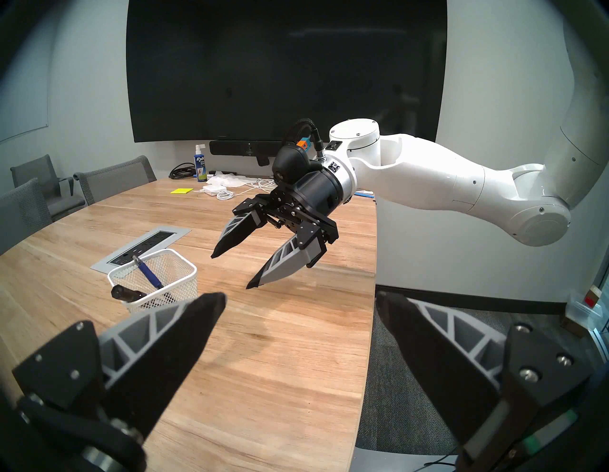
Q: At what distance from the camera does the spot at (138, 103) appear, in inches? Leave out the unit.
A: 45.4
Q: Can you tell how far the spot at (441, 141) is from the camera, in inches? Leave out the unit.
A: 40.1
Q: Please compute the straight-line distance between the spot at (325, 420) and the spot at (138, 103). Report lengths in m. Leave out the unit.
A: 1.643
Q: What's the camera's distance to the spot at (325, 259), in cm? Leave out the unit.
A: 52.9
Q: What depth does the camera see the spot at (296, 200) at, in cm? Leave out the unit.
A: 27.3
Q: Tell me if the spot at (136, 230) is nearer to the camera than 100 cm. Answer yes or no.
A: yes
